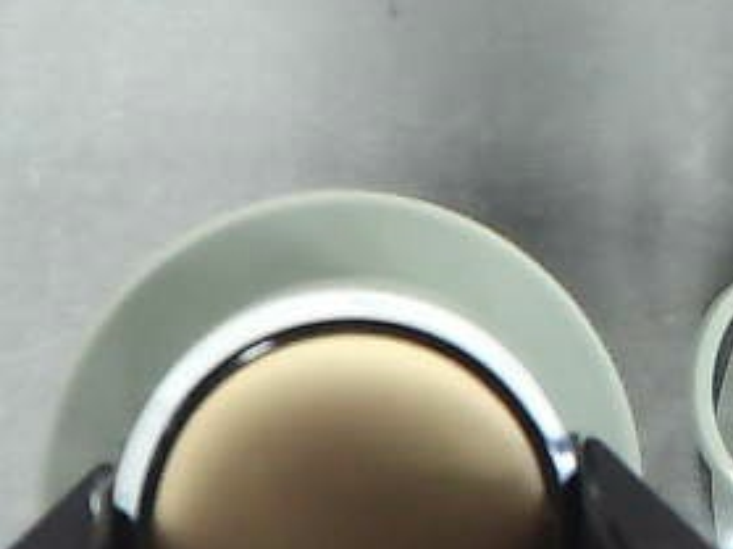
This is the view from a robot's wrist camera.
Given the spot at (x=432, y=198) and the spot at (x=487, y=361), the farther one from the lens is the spot at (x=432, y=198).
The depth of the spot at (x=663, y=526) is 0.108 meters.
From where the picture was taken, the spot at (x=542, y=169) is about 0.459 meters away.
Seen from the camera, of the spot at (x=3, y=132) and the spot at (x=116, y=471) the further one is the spot at (x=3, y=132).
